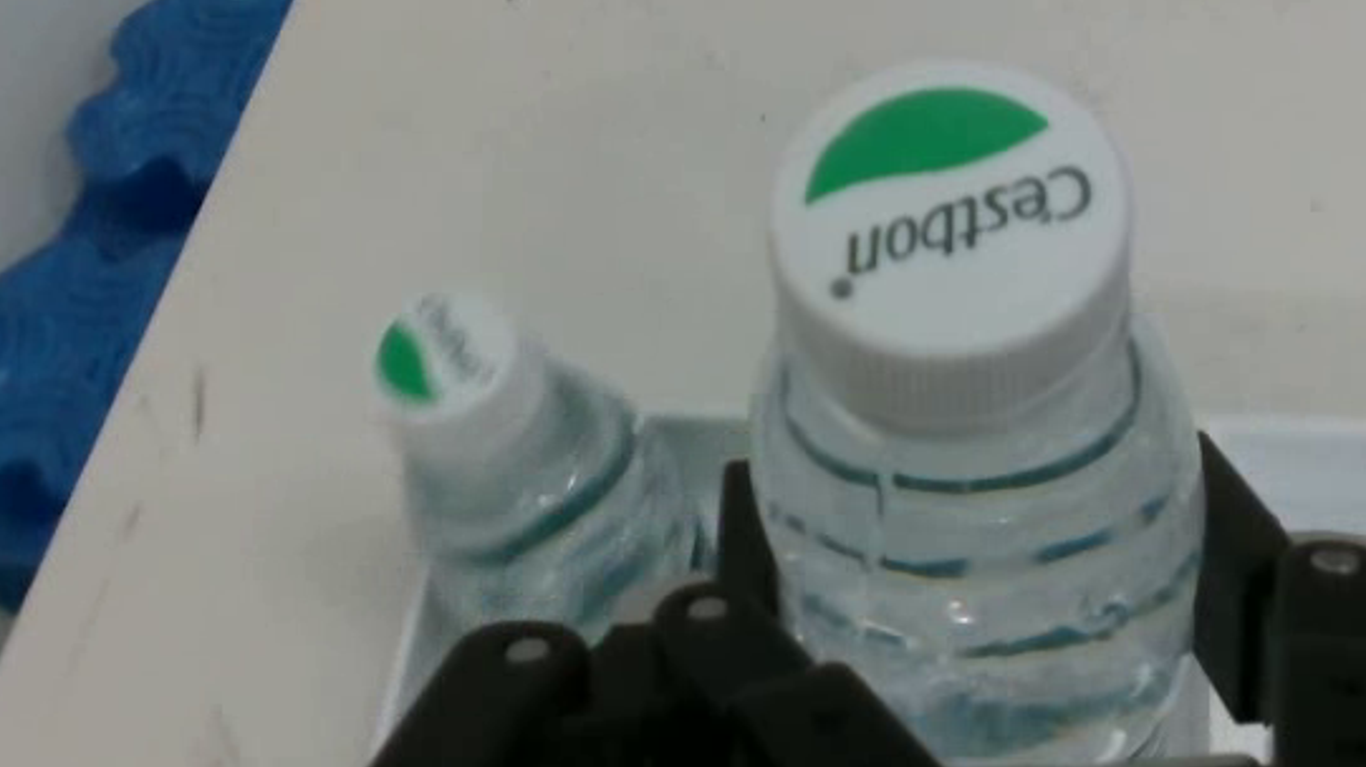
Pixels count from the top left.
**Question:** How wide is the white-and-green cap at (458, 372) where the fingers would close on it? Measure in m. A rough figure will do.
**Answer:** 0.03 m.

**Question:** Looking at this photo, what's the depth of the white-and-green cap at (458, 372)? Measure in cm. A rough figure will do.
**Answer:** 29 cm.

